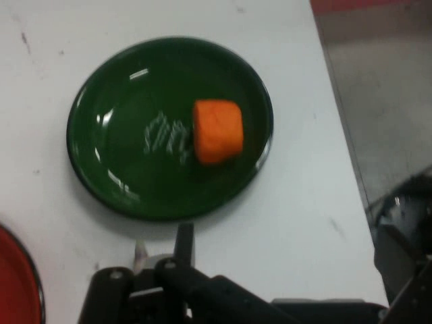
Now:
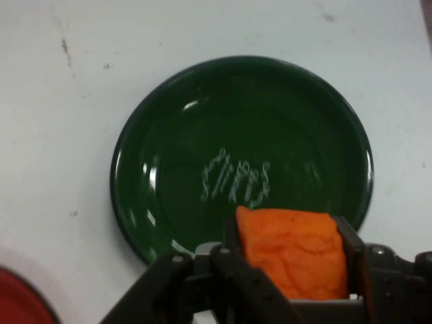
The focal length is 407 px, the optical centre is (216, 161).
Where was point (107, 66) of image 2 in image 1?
[62, 52]
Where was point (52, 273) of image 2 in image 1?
[18, 218]
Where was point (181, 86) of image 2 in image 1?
[124, 62]
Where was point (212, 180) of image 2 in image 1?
[153, 137]
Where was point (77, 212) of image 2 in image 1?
[39, 170]
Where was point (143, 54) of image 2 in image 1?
[92, 42]
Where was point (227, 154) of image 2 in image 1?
[164, 116]
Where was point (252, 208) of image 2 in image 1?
[185, 155]
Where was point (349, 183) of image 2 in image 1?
[257, 129]
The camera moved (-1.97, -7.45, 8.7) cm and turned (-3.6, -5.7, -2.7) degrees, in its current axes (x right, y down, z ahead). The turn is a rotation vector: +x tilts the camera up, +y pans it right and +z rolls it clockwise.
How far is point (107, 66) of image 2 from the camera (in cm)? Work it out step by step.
Same point in image 1: (62, 52)
Lens distortion: small
With the camera's turn undone = (62, 52) rotated by (3.6, 5.7, 2.7) degrees = (110, 22)
Shift in y = 22 - 66 = -44 px
Pixels from centre = 22 - 161 = -139 px
Depth = (focal length · move down - pixels from centre · move ahead) / shift = (407 · (-7.45) - (-139) · 8.7) / (-44) = (-3032.15 - (-1209.3)) / (-44) = -1822.85 / (-44) = 41.4 cm
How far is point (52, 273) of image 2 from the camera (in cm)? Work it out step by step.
Same point in image 1: (18, 218)
Lens distortion: small
With the camera's turn undone = (18, 218) rotated by (3.6, 5.7, 2.7) degrees = (65, 182)
Shift in y = 182 - 273 = -91 px
Pixels from centre = 182 - 161 = 21 px
Depth = (focal length · move down - pixels from centre · move ahead) / shift = (407 · (-7.45) - 21 · 8.7) / (-91) = (-3032.15 - 182.7) / (-91) = -3214.85 / (-91) = 35.3 cm
